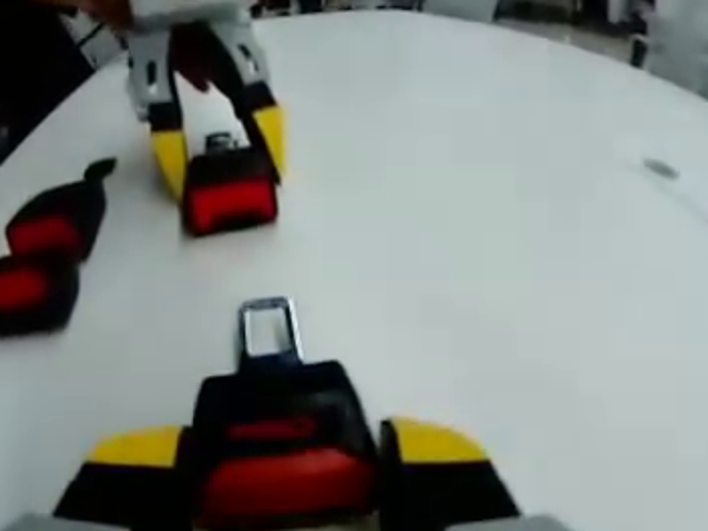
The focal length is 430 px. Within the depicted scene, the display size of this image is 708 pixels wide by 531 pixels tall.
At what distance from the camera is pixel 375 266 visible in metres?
0.20

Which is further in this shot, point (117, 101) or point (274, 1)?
point (274, 1)

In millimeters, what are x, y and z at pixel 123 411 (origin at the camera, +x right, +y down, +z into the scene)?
(-82, 56, 133)

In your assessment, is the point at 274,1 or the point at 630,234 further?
the point at 274,1

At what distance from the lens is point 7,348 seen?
0.15 metres

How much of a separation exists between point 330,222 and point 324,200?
0.03 meters

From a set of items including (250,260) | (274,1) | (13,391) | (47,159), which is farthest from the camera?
(274,1)

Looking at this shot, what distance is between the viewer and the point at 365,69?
55.7 cm

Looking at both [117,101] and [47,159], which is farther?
[117,101]

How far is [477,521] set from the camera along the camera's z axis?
0.217 feet

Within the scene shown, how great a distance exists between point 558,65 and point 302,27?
71.6 cm

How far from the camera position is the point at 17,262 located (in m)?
0.15

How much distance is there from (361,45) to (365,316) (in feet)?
2.38

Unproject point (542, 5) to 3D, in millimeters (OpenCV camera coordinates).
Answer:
(2741, -3386, 4561)

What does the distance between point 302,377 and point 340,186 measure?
0.566 ft

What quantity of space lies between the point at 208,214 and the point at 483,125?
0.28 meters

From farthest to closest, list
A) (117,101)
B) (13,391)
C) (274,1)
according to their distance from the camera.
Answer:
(274,1)
(117,101)
(13,391)

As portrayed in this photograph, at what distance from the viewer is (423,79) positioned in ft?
1.68

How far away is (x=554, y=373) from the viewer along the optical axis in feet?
0.50

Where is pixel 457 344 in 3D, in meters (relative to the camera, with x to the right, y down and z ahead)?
(0.042, 0.032, 0.167)

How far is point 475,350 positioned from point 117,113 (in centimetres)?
49.3

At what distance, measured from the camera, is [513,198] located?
0.26m

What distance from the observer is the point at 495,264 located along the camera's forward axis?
0.680 ft
